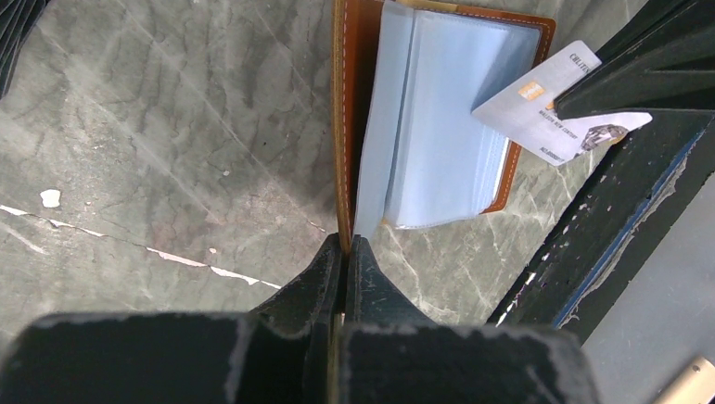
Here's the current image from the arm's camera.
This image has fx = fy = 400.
The spot at 296,14 and the silver-grey credit card at 550,111: which of them is farther from the lens?
The silver-grey credit card at 550,111.
Along the viewing direction, how far away is the spot at 223,237?
About 177 mm.
How far back from the lens is the spot at 67,283?
About 159 mm.
what is the distance from camera to the spot at 430,258 minus the distance to the spot at 396,0
About 70 mm.
What's the z-distance of the spot at 513,241 from the camera?
About 255 mm.
Please estimate how far the silver-grey credit card at 550,111 lies from the spot at 277,211.
About 137 mm.
Distance of the spot at 277,211 from the lens?
About 182 mm.
